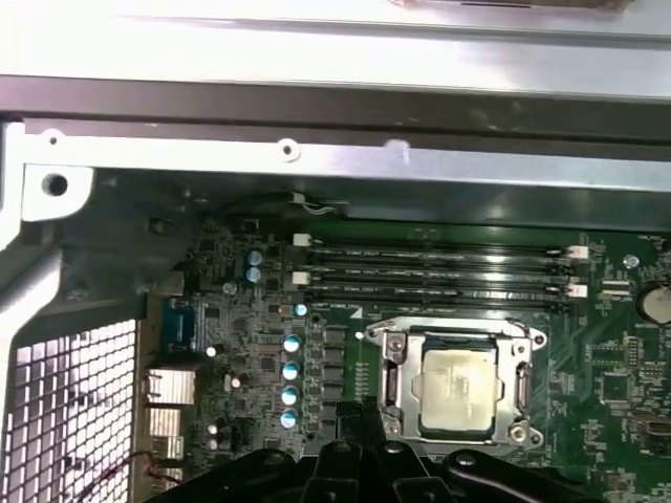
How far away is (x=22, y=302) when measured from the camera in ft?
0.34

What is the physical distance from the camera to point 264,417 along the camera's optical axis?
0.23m

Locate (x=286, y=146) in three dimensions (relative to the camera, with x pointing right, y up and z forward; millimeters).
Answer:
(-10, 23, 87)

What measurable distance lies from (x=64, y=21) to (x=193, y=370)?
9.25 inches

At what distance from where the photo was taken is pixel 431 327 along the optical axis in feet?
0.76

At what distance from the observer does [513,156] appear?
0.285 feet

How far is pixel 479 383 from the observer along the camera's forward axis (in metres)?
0.23

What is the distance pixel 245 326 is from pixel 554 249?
17.7 cm

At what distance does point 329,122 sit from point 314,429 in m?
0.19

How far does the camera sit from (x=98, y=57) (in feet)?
0.86

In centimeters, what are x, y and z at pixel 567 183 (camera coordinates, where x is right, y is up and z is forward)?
(4.9, 1.5, 8.7)

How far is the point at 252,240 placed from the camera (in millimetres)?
235

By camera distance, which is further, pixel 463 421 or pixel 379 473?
pixel 463 421

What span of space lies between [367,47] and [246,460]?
24.6 cm

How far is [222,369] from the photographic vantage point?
0.23 metres

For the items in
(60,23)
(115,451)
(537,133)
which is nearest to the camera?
(537,133)

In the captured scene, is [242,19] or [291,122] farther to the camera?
[242,19]

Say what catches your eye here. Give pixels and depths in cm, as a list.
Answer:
- cpu cover (456, 337): 22.9 cm
